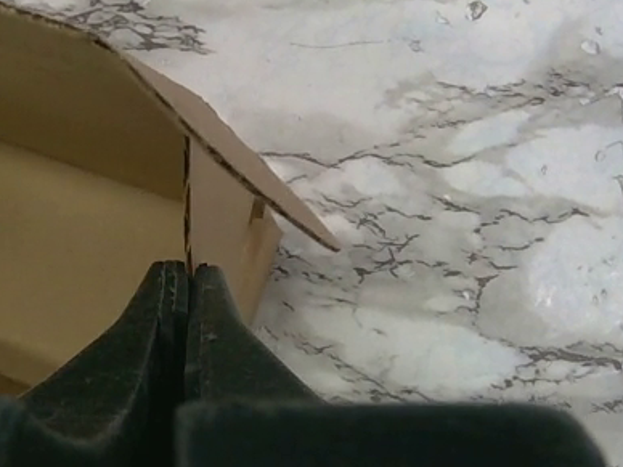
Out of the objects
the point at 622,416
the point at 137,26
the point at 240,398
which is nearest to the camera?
the point at 240,398

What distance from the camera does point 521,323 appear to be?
0.825 ft

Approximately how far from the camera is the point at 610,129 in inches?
10.01

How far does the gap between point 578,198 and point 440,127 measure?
0.172 feet

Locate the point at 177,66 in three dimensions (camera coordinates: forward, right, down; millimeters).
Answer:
(275, -54, -68)

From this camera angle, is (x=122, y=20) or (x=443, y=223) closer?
(x=443, y=223)

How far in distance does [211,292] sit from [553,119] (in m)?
0.177

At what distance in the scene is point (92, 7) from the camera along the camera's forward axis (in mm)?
281

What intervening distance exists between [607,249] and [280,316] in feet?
0.375

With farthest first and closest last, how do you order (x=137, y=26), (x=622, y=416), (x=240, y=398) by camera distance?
(x=137, y=26) → (x=622, y=416) → (x=240, y=398)

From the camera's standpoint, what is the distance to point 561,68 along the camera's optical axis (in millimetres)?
258

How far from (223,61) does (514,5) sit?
0.110 m

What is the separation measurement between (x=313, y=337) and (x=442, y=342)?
0.045 meters

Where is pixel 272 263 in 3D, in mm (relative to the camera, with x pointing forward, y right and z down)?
(256, -15, 11)

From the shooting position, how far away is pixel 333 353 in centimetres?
25.7

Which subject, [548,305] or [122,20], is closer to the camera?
[548,305]

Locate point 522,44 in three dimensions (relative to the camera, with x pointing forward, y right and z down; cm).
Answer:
(26.0, 7.6, -6.9)

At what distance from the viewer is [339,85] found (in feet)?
0.873

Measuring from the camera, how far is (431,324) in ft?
0.836

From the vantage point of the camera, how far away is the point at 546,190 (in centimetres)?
25.5

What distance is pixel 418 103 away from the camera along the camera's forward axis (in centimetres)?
26.2

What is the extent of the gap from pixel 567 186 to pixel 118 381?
20.7 cm

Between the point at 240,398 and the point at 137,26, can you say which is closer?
the point at 240,398
